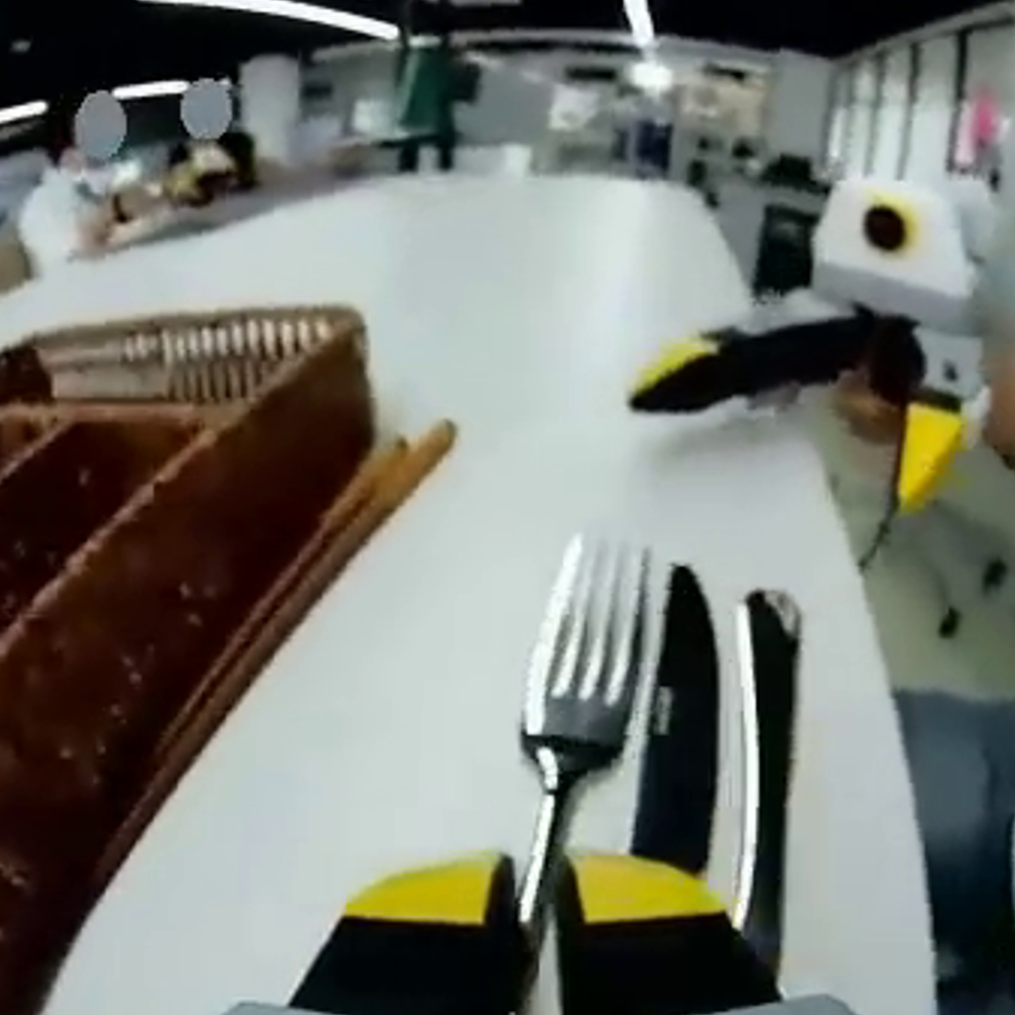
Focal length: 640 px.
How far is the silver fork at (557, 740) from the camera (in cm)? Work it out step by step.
Real size ≈ 2.3 cm
Endpoints: (522, 733), (619, 753)
Apparent size = √((619 - 522)² + (753 - 733)²) = 99 px
Distance from the camera = focal length · real size / apparent size = 640 · 2.3 / 99 = 14.9 cm
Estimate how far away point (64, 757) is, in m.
0.113
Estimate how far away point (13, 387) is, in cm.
28.3
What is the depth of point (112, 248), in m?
0.909
